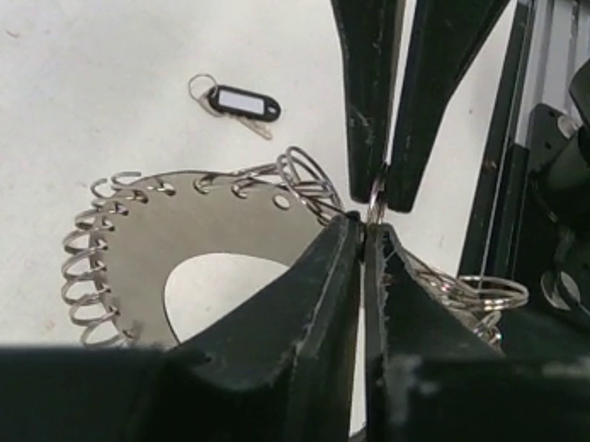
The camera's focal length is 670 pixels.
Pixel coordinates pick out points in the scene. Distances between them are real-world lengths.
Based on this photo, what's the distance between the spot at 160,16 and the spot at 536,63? Approx. 33.0 centimetres.
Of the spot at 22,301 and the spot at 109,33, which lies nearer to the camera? The spot at 22,301.
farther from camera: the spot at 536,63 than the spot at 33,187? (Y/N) Y.
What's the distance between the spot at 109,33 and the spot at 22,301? Approx. 19.3 centimetres.
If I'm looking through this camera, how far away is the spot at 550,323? Approx. 41.9 centimetres.
